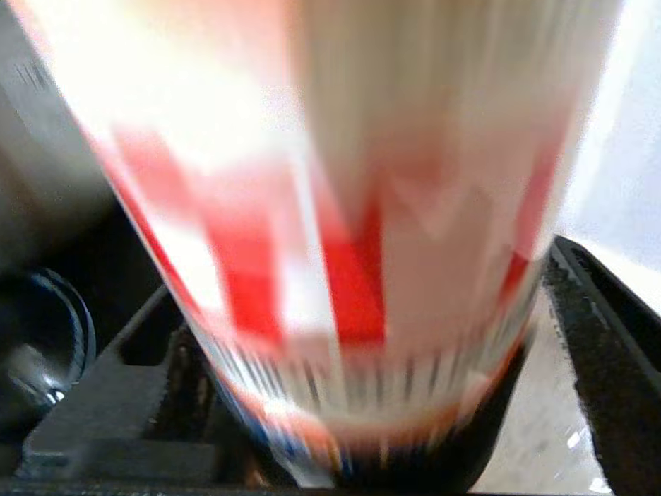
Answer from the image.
Out of the spot at pixel <621, 155> and the spot at pixel <68, 254>, closest to the camera is the spot at pixel <621, 155>.
Measured point to point, the spot at pixel <10, 125> and the spot at pixel <621, 155> are 27.0 cm apart.
For the spot at pixel <3, 447> versus the spot at pixel <538, 483>, closer to the camera is the spot at pixel <538, 483>.
Of the spot at pixel <10, 125> and the spot at pixel <111, 257>, the camera is farther from the spot at pixel <111, 257>.
The spot at pixel <1, 69> is at a depth of 19.7 cm.
